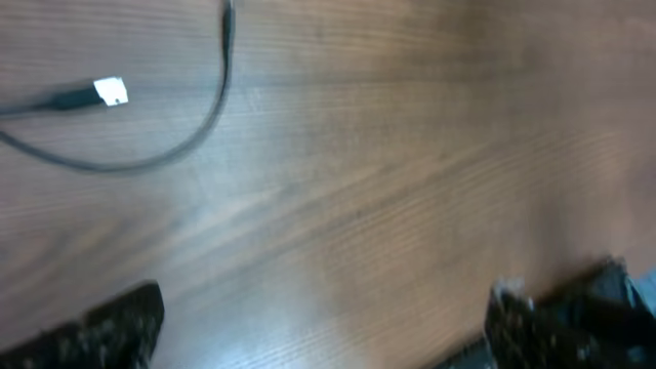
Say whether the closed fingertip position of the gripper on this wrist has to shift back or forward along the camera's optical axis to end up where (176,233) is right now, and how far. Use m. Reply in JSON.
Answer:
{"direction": "forward", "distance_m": 0.137}

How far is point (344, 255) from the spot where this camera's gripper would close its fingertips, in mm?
200

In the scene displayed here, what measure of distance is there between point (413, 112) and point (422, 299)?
0.617 ft

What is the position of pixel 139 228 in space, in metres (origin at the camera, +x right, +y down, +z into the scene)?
(-0.127, 0.029, 0.222)

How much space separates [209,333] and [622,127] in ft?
2.20

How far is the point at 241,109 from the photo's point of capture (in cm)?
25.7

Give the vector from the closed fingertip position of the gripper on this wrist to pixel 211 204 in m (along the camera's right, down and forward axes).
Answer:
(-0.085, -0.020, 0.148)

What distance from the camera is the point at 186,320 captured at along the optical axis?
0.23 meters

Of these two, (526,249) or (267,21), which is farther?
(526,249)

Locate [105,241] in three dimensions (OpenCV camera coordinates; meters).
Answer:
(-0.144, 0.036, 0.213)

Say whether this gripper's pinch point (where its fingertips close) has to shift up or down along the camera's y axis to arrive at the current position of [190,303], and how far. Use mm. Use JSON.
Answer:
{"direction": "down", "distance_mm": 50}

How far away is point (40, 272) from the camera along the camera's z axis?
0.20m

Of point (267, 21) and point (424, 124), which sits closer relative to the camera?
point (267, 21)

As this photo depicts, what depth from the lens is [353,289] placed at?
0.969 ft

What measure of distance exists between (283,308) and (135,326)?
19.5cm

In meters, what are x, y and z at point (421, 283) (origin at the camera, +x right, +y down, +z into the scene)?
(0.092, 0.098, 0.332)

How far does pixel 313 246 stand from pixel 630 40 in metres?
0.67

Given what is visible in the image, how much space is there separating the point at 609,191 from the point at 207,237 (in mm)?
588

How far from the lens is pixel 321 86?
0.29 meters

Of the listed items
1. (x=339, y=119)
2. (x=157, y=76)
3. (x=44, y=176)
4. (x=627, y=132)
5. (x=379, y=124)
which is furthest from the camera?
(x=627, y=132)

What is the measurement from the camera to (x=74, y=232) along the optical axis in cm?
20.6

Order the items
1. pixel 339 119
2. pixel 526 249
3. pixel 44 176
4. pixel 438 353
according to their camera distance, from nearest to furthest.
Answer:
pixel 44 176, pixel 339 119, pixel 438 353, pixel 526 249

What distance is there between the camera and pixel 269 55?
269mm

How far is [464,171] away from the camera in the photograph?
14.43 inches

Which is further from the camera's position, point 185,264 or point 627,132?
point 627,132

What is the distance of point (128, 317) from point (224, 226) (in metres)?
0.17

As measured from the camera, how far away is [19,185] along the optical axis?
0.20 meters
